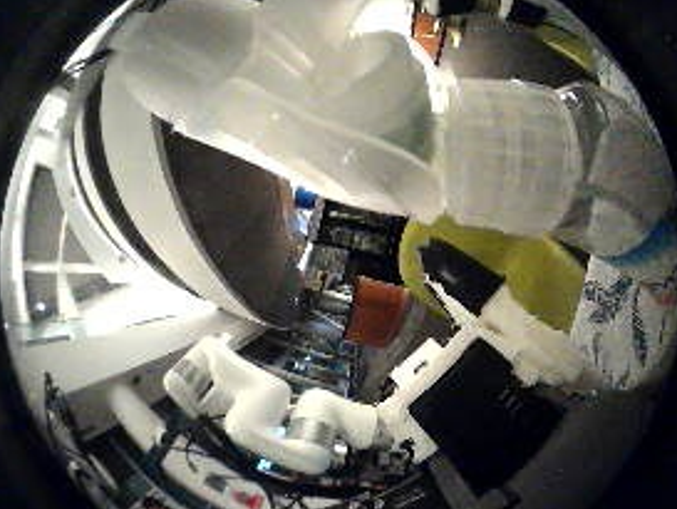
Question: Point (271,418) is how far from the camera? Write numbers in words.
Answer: Twenty-four centimetres.

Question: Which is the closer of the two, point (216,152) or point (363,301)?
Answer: Point (216,152).

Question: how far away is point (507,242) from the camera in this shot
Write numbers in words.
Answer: Forty-eight centimetres.

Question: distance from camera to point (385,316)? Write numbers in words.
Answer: Two hundred forty-one centimetres.

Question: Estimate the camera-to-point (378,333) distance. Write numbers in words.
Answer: Two hundred fifty-six centimetres.

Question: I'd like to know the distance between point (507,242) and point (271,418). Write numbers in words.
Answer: Seventy-seven centimetres.

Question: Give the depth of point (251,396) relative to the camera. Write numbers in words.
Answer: Twenty-six centimetres.

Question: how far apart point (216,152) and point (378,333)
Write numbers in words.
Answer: Two hundred ninety-one centimetres.

